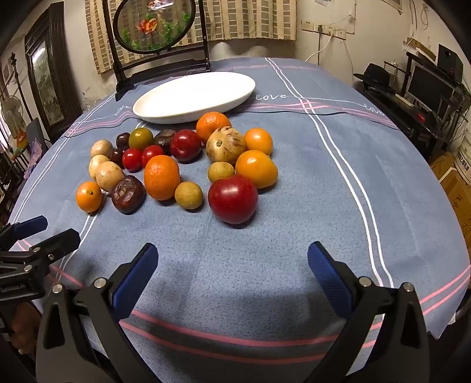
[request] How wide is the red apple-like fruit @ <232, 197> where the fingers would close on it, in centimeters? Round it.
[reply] 4 cm.
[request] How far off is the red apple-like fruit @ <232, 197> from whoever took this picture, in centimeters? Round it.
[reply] 14 cm.
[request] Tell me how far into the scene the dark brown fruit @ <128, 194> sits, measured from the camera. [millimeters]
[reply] 169 mm.
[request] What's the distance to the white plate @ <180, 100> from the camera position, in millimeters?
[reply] 351 mm.
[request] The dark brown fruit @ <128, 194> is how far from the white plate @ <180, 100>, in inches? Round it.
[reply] 11 in.
